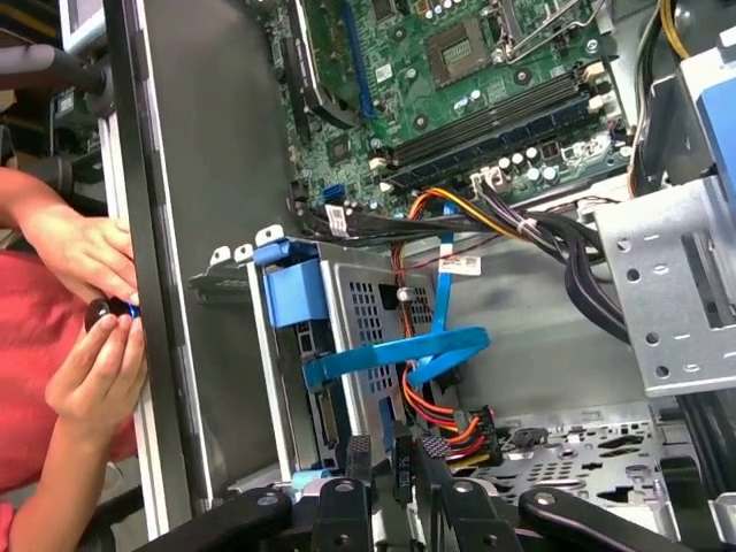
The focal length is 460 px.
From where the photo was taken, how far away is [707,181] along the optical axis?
13.3 centimetres

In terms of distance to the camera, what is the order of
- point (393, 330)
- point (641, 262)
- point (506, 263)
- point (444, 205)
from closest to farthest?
point (641, 262) → point (393, 330) → point (444, 205) → point (506, 263)

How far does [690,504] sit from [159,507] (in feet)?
1.701

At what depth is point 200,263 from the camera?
260 mm

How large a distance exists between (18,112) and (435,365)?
95.98 inches

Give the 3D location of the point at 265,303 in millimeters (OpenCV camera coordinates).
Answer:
(-50, 10, 228)

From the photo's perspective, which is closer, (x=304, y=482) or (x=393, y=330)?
(x=304, y=482)

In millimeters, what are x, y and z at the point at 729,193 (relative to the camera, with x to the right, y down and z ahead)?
(103, -25, 128)

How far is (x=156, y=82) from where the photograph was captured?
26.0 centimetres

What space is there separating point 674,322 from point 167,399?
0.219m

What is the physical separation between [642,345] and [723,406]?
36 mm

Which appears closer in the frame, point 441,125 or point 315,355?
point 315,355

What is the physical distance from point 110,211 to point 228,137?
1.054ft

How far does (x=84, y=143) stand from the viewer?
1980 millimetres

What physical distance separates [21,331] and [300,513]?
0.680 meters

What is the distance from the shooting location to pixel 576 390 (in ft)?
0.974

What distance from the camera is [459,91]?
0.325m

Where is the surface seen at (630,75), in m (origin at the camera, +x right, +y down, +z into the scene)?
(0.163, -0.128, 0.278)

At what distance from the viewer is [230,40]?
36.1 centimetres

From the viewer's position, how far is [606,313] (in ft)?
0.582

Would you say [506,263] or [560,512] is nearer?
[560,512]

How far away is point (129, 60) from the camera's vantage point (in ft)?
0.843

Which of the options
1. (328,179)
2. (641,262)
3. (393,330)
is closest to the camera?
(641,262)
